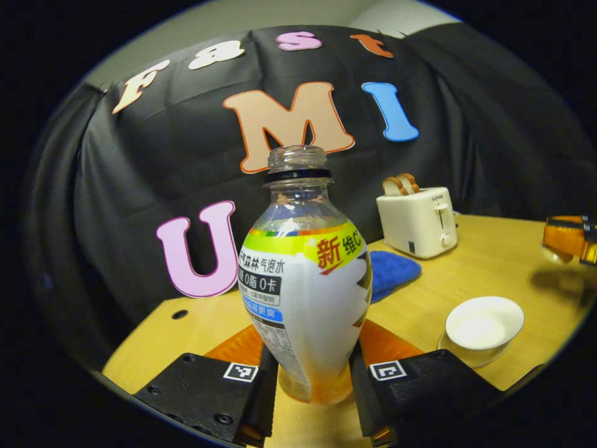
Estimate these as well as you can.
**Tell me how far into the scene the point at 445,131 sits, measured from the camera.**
24.4 inches

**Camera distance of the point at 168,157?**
23.9 inches

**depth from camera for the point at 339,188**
26.3 inches

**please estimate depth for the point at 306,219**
3.4 inches

